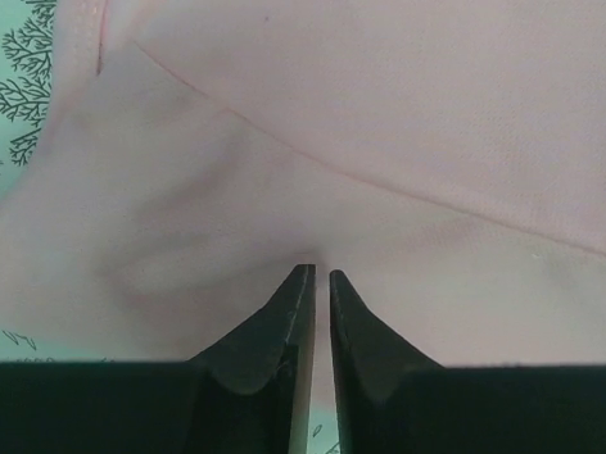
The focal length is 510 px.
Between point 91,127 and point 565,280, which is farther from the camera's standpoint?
point 565,280

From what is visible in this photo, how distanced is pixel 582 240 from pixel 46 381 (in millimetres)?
173

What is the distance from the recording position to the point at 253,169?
156 mm

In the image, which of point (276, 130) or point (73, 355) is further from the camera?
point (73, 355)

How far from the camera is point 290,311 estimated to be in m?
0.11

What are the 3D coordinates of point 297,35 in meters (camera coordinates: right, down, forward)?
(-0.002, -0.054, 0.142)

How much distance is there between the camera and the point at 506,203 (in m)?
0.16

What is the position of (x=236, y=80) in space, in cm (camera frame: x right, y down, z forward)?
(-1.9, -4.3, 14.7)

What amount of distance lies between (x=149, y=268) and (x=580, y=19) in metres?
0.15

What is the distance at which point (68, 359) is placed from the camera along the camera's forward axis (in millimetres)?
183

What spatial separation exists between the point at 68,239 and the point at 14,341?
4.5cm

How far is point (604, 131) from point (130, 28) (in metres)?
0.14

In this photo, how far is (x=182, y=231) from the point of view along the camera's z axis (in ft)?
0.53

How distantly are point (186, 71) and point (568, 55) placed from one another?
0.11 m

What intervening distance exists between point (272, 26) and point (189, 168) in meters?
0.05

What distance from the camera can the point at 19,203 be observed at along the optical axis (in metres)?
0.16

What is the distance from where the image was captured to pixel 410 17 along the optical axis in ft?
0.46

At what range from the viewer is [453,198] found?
0.16 m

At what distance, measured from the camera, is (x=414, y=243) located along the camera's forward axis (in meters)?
0.17

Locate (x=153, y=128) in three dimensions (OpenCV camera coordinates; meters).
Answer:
(-0.044, -0.029, 0.150)

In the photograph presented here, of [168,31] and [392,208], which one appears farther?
[392,208]
